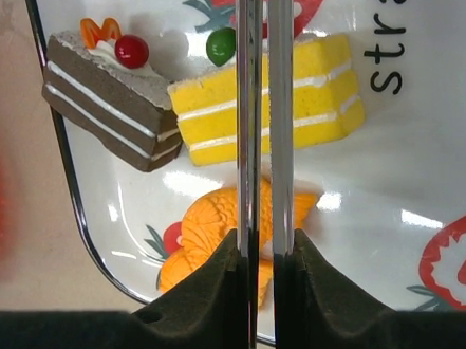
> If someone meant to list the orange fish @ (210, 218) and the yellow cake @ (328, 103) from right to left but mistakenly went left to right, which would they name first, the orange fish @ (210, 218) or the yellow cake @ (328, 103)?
the orange fish
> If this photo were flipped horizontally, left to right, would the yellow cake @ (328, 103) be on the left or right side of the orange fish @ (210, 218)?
left
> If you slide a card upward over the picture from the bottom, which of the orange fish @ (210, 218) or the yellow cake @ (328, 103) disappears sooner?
the orange fish
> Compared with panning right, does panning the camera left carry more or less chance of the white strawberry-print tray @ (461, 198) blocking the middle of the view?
less
